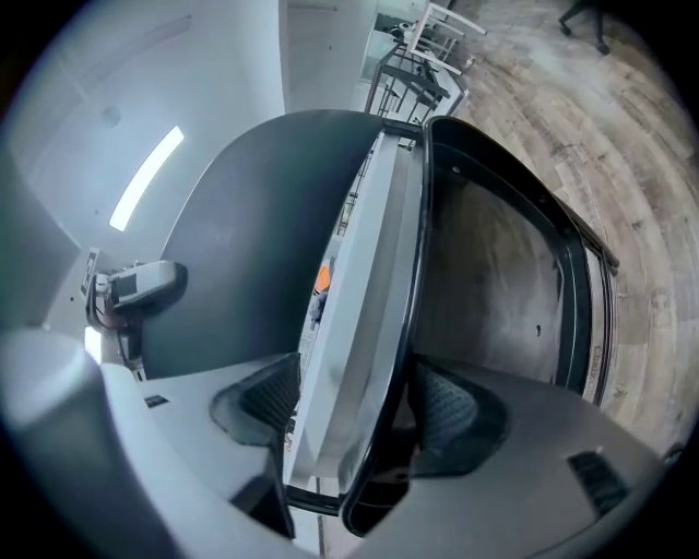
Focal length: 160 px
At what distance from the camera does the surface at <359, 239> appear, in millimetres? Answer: The surface at <359, 239> has a depth from the camera of 158mm.
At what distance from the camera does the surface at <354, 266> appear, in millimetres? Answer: The surface at <354, 266> has a depth from the camera of 152mm.
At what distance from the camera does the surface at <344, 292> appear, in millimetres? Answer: The surface at <344, 292> has a depth from the camera of 147mm.
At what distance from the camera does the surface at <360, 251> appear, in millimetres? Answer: The surface at <360, 251> has a depth from the camera of 156mm.
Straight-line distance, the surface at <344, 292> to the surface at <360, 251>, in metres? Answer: The vector from the surface at <344, 292> to the surface at <360, 251> has a length of 0.042m.
